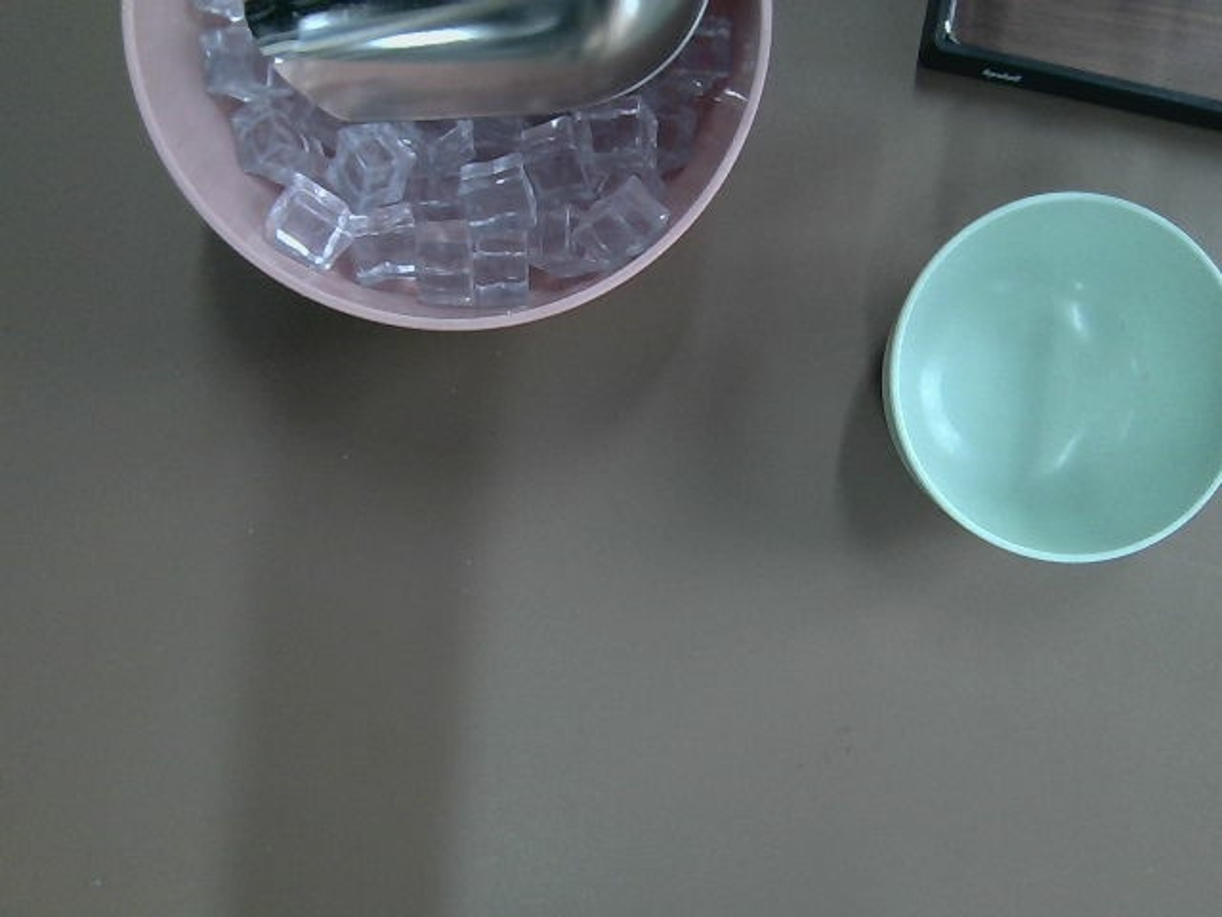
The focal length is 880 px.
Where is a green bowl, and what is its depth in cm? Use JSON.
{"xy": [1054, 371], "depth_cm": 37.1}
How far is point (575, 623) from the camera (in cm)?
37.0
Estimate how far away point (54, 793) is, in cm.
35.9
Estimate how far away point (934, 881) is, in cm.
37.7
